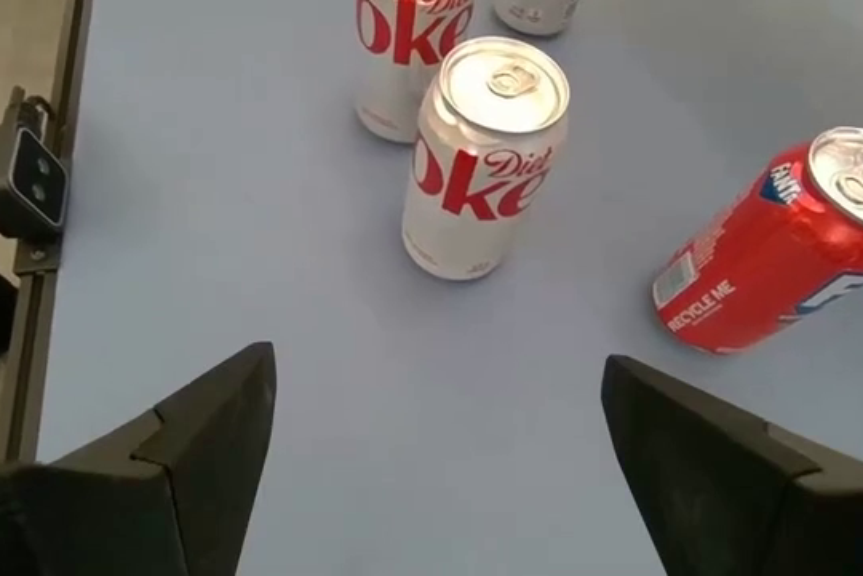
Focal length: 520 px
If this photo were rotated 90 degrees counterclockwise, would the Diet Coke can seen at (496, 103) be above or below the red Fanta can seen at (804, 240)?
Below
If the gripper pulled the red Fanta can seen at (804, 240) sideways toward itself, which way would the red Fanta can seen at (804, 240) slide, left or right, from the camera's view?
Left
